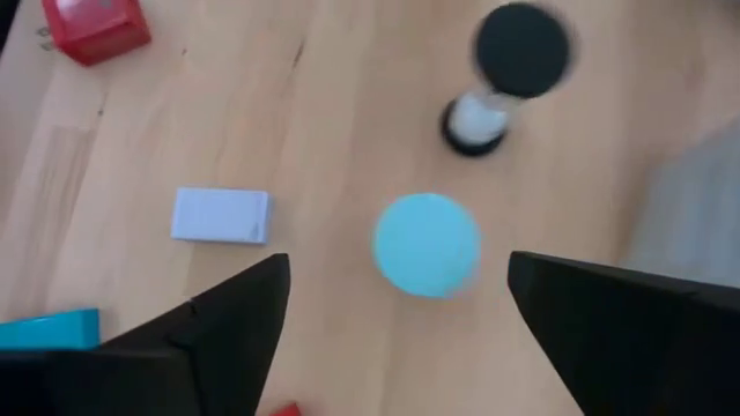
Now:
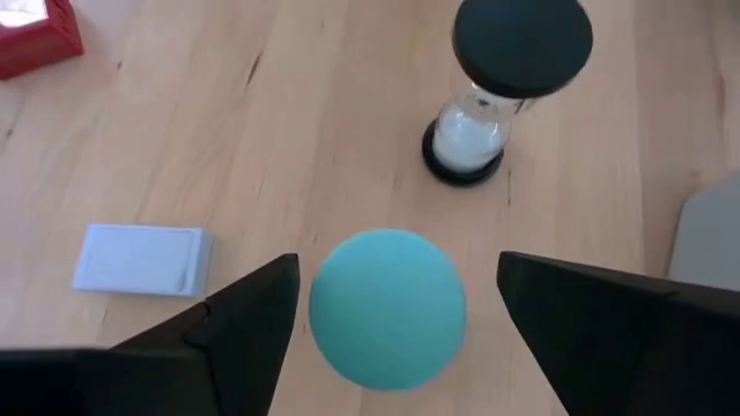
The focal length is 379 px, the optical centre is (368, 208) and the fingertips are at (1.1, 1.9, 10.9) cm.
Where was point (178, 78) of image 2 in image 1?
[234, 63]
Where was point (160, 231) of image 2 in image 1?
[234, 194]
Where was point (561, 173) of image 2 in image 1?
[554, 148]
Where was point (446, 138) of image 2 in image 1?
[462, 119]
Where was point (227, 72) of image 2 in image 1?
[273, 59]
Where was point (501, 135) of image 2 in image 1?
[506, 118]
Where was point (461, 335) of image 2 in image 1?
[470, 269]
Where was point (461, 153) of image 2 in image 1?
[473, 131]
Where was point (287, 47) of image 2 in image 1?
[325, 38]
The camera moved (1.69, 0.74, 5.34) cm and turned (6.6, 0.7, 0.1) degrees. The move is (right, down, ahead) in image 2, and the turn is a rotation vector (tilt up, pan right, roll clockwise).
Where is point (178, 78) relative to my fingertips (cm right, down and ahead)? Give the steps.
Match in image 1: (234, 63)
Lens distortion: small
Without the rotation = (234, 63) rotated by (-6.6, -0.7, -0.1) degrees = (234, 111)
Shift in x = 234 − 178 = 56 px
Pixels from centre = 234 − 368 = -134 px
Depth = (focal length × move right − pixels from centre × move ahead) ÷ shift = (379 × 1.69 − (-134) × 5.34) ÷ 56 = (640.51 − (-715.56)) ÷ 56 = 1356.07 ÷ 56 = 24.2 cm
Right of the camera = (x − centre x) × depth ÷ focal length = (178 − 368) × 24.2 ÷ 379 = -12.1 cm
Down from the camera = (y − centre y) × depth ÷ focal length = (78 − 208) × 24.2 ÷ 379 = -8.3 cm
From the fingertips = (right, down, depth) − fingertips = (-12.1, -8.3, 24.2) − (1.1, 1.9, 10.9) = (-13.2, -10.2, 13.3) cm
Is that point where the fingertips would close? no
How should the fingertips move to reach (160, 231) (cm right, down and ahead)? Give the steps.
Match in image 1: (234, 194)
Lens distortion: small
Without the rotation = (234, 194) rotated by (-6.6, -0.7, -0.1) degrees = (228, 238)
Shift in x = 228 − 160 = 68 px
Pixels from centre = 228 − 368 = -140 px
Depth = (focal length × move right − pixels from centre × move ahead) ÷ shift = (379 × 1.69 − (-140) × 5.34) ÷ 68 = (640.51 − (-747.6)) ÷ 68 = 1388.11 ÷ 68 = 20.4 cm
Right of the camera = (x − centre x) × depth ÷ focal length = (160 − 368) × 20.4 ÷ 379 = -11.2 cm
Down from the camera = (y − centre y) × depth ÷ focal length = (231 − 208) × 20.4 ÷ 379 = 1.2 cm
From the fingertips = (right, down, depth) − fingertips = (-11.2, 1.2, 20.4) − (1.1, 1.9, 10.9) = (-12.3, -0.7, 9.5) cm
Is that point where the fingertips would close? no
